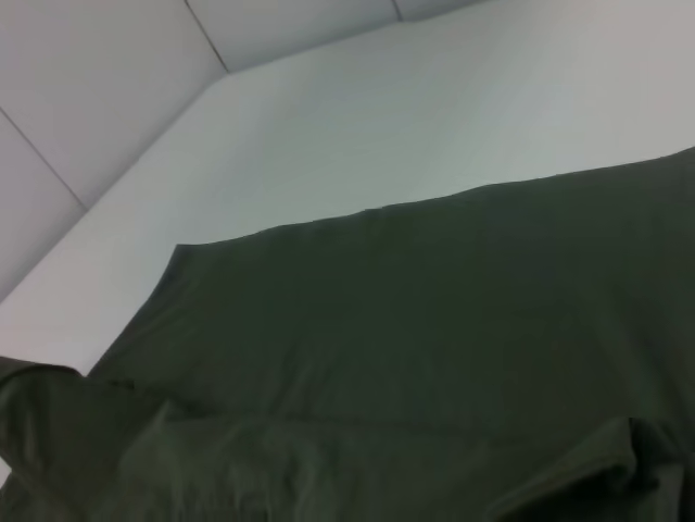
distance camera to point (483, 76) ... 697 mm
point (136, 51) distance from lens ... 1031 mm
deeper object, point (154, 213) vs point (193, 421) ... point (154, 213)
point (303, 389) vs point (369, 63) closest ... point (303, 389)
point (369, 63) distance from point (483, 76) ... 234 mm
